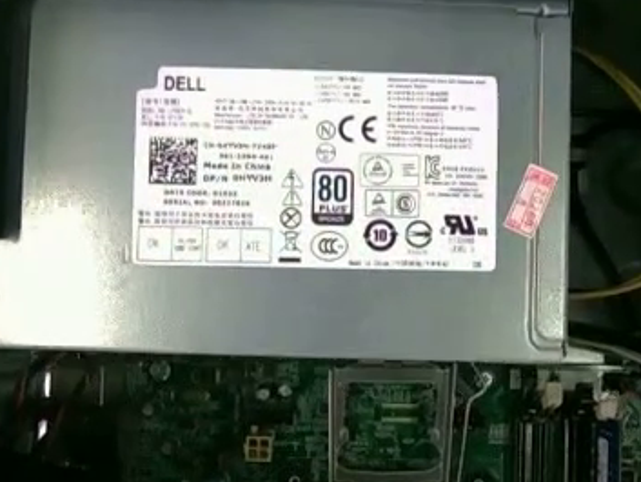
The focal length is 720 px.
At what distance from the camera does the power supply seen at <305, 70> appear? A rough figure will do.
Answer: 158 mm
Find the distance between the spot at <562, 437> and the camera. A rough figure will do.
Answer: 279 mm
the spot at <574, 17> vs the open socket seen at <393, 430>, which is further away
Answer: the open socket seen at <393, 430>
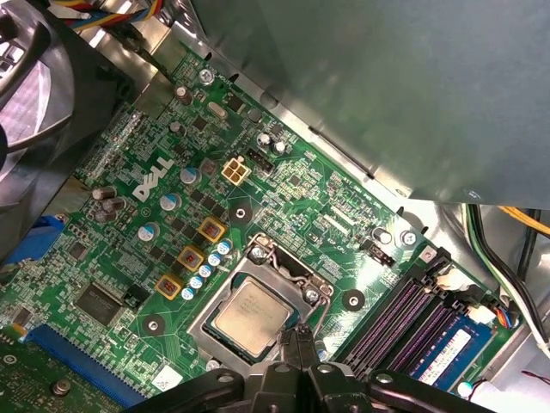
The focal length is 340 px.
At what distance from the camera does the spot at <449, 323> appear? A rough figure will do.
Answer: 170 mm
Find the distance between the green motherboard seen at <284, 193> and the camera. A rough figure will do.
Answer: 176 mm
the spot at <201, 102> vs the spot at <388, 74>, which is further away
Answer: the spot at <201, 102>
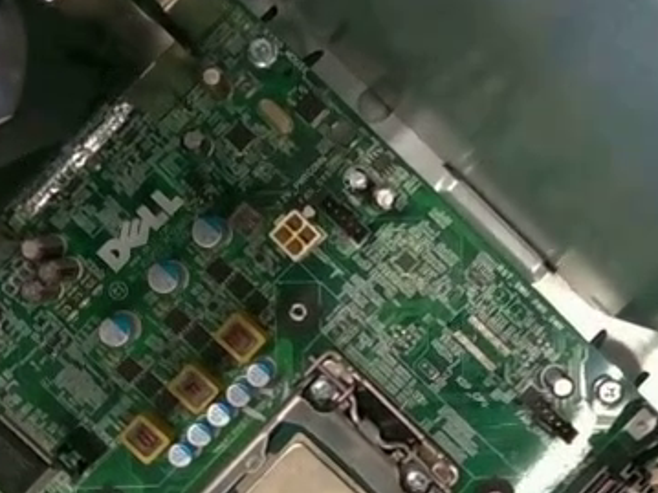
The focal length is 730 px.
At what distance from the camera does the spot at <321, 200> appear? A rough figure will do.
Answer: 193 mm
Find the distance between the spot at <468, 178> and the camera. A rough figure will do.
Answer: 200 mm
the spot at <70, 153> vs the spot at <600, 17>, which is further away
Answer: the spot at <70, 153>
